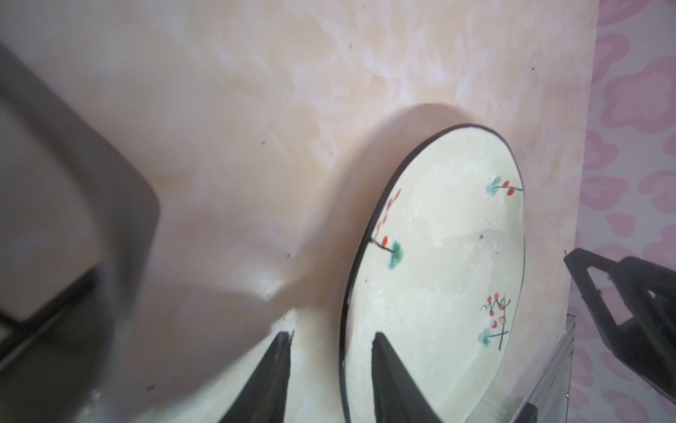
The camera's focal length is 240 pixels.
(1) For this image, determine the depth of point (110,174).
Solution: 6.6 cm
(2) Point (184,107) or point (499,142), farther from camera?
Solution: Point (499,142)
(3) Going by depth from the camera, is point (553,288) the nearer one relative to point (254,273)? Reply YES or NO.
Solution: NO
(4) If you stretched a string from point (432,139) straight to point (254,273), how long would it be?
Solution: 10.4 cm
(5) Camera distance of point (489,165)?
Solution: 16.0 cm
